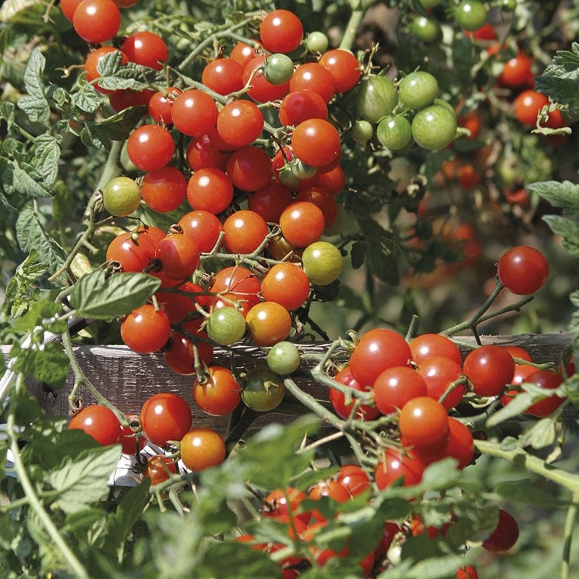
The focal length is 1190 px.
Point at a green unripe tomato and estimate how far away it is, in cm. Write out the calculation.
Pixel: (375, 98)
Edge pixels: (365, 119), (386, 77)
Apparent size = √((386 − 365)² + (119 − 77)²) = 47 px
True size ≈ 2.5 cm
Distance from the camera = focal length × true size ÷ apparent size = 1190 × 2.5 ÷ 47 = 63.3 cm
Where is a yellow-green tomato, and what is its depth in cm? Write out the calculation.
Pixel: (322, 263)
Edge pixels: (318, 241), (326, 284)
Apparent size = √((326 − 318)² + (284 − 241)²) = 44 px
True size ≈ 2.2 cm
Distance from the camera = focal length × true size ÷ apparent size = 1190 × 2.2 ÷ 44 = 59.5 cm
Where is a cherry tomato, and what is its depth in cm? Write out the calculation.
Pixel: (378, 354)
Edge pixels: (352, 372), (403, 338)
Apparent size = √((403 − 352)² + (372 − 338)²) = 61 px
True size ≈ 2.7 cm
Distance from the camera = focal length × true size ÷ apparent size = 1190 × 2.7 ÷ 61 = 52.7 cm
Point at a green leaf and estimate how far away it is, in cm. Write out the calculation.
Pixel: (111, 294)
Edge pixels: (70, 301), (160, 284)
Apparent size = √((160 − 70)² + (301 − 284)²) = 92 px
True size ≈ 3.9 cm
Distance from the camera = focal length × true size ÷ apparent size = 1190 × 3.9 ÷ 92 = 50.4 cm
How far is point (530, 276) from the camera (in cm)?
57.6
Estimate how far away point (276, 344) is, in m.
0.56
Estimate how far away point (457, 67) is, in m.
0.81
